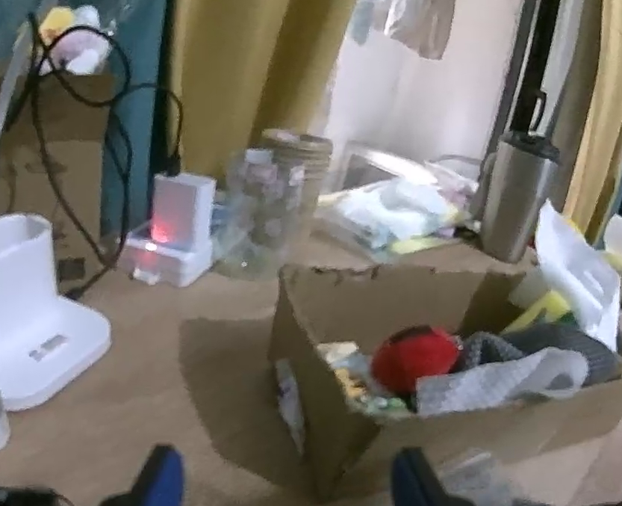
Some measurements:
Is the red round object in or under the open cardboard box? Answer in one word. In
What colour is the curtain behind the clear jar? The curtain is mustard yellow.
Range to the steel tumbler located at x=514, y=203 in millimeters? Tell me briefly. It's 547 mm away.
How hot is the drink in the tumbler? I can't tell from a photo how hot it is, or even whether there's a drink inside.
